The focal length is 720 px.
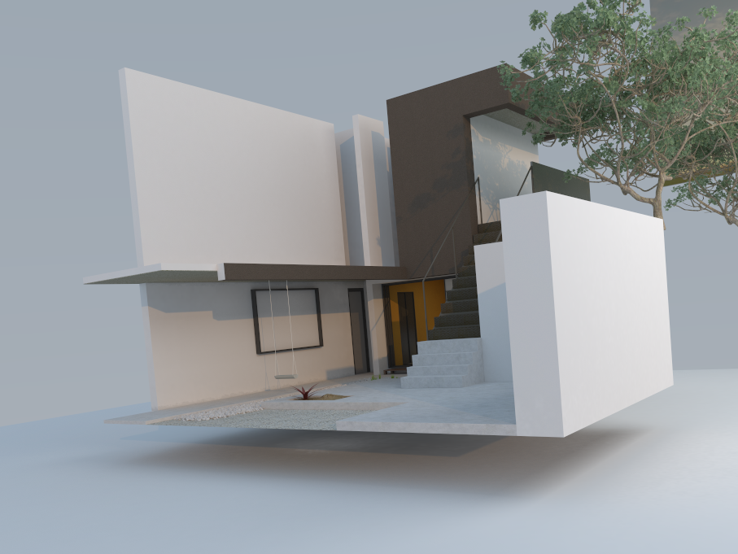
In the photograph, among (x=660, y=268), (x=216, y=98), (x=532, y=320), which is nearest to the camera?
(x=532, y=320)

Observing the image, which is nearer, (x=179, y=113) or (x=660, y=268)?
(x=660, y=268)

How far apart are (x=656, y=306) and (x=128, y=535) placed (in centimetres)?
722

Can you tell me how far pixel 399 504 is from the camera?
7.19 metres

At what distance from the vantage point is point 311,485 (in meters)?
8.43

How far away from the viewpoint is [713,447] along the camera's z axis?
8761 millimetres

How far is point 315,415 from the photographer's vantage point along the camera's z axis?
1006 cm

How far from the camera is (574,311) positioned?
287 inches

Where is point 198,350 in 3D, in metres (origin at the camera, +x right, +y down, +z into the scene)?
(-3.10, 1.33, 12.99)

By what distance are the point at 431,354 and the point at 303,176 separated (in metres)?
5.76

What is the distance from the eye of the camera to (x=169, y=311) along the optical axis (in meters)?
12.6

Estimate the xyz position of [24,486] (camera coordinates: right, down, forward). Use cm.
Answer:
(-483, 293, 979)

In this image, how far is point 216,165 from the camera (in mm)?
13876

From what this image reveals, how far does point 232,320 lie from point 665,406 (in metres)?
8.04

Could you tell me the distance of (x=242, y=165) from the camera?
14.4m

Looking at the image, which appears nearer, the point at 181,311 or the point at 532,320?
the point at 532,320

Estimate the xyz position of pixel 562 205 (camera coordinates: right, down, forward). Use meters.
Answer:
(1.92, -0.70, 7.26)

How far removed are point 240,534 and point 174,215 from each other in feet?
24.9

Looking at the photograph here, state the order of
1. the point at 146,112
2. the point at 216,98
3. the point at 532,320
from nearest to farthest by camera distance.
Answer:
the point at 532,320 → the point at 146,112 → the point at 216,98

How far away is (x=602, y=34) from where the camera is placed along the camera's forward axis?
11000 mm

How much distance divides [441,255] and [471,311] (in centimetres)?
233

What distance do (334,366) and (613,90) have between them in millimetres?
8142

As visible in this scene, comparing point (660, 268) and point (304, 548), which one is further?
point (660, 268)
